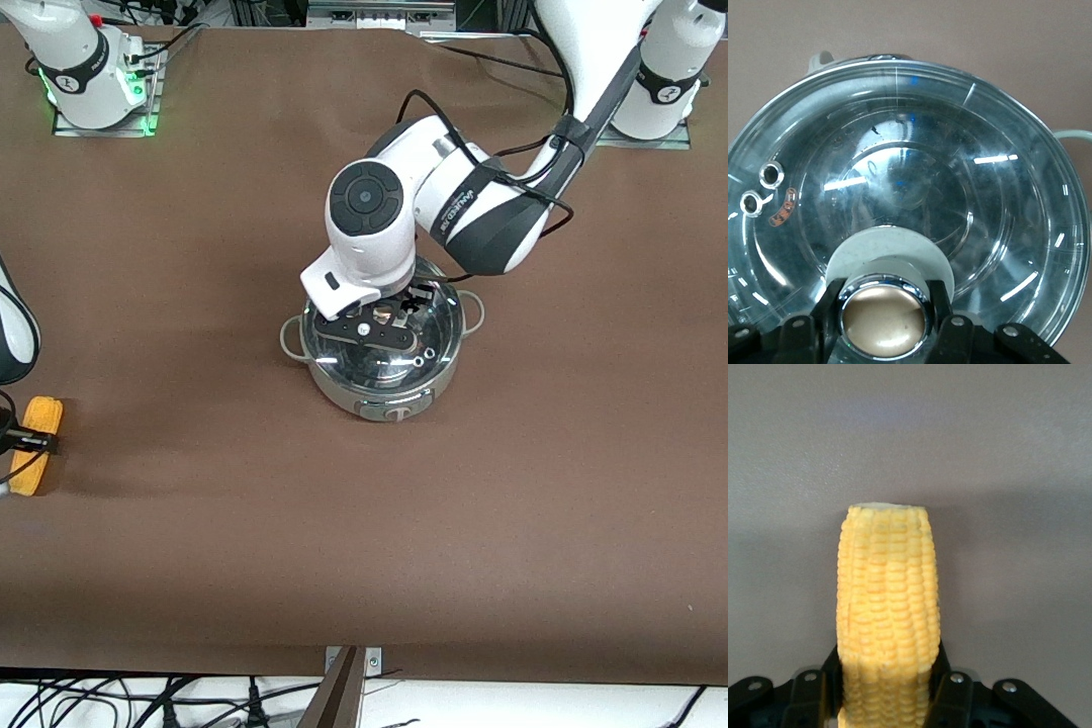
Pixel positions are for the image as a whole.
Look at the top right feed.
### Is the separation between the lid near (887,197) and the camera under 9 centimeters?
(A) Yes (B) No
B

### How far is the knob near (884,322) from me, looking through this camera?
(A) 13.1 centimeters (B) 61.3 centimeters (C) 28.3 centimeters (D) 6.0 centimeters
A

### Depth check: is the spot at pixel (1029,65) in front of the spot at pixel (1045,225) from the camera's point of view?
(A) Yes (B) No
B

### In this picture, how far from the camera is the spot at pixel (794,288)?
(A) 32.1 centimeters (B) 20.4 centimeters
B

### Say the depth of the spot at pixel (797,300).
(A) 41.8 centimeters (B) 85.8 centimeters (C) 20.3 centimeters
C

